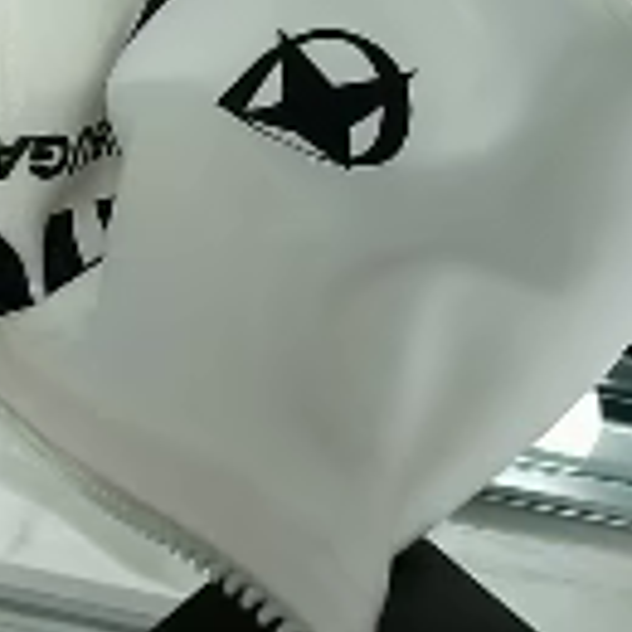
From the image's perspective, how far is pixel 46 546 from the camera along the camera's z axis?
427mm

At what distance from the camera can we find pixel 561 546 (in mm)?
375

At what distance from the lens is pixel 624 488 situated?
36.0 cm

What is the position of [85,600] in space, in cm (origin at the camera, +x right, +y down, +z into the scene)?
(-9.1, 11.2, 43.2)

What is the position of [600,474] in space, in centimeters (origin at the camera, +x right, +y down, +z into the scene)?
(9.3, 5.2, 35.9)

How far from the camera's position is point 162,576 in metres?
0.42

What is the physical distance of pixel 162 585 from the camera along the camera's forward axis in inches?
16.60

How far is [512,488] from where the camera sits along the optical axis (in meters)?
0.37

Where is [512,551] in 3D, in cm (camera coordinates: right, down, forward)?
(6.8, 8.2, 37.9)

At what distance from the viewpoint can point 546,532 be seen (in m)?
0.37

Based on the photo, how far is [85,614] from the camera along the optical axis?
43.5 cm

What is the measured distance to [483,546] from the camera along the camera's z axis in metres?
0.38
